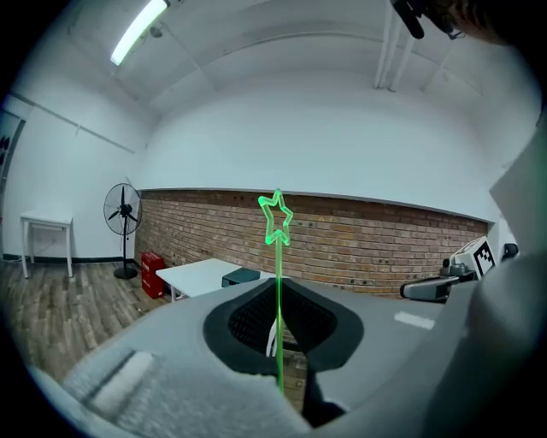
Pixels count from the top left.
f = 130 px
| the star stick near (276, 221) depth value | 42.3 inches |
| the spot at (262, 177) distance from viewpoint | 39.6 inches |
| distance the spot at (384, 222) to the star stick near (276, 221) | 35.1 inches |
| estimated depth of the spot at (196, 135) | 52.2 inches |
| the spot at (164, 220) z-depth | 58.6 inches |
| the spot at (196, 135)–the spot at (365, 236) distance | 83.8 inches |
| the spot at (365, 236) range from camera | 34.7 inches |
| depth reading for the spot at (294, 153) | 37.9 inches |
